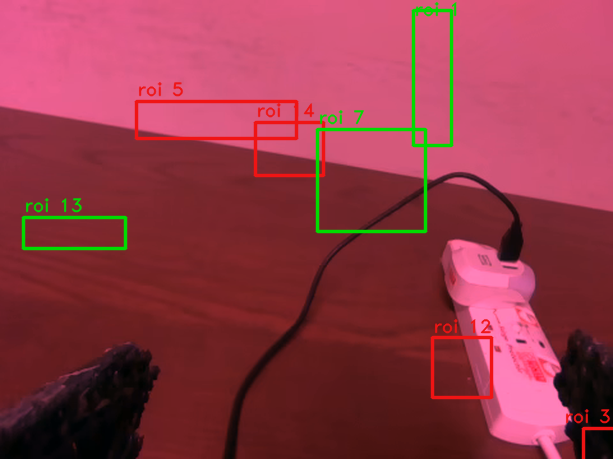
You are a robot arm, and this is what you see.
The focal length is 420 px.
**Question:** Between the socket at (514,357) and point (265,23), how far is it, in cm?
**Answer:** 47.8cm.

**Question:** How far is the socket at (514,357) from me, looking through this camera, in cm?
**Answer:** 28.9cm.

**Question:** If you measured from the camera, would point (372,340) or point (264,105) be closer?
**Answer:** Point (372,340).

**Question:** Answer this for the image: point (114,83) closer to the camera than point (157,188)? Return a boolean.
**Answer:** False

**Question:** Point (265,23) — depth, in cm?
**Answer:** 53.3cm.

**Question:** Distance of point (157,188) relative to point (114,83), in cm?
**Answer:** 21.1cm.

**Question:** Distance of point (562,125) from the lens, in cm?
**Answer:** 54.6cm.

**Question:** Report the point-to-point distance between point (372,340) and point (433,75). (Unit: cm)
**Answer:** 38.2cm.

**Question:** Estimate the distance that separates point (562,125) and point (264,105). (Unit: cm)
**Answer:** 42.0cm.

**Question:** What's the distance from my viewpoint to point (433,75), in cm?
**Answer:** 53.8cm.

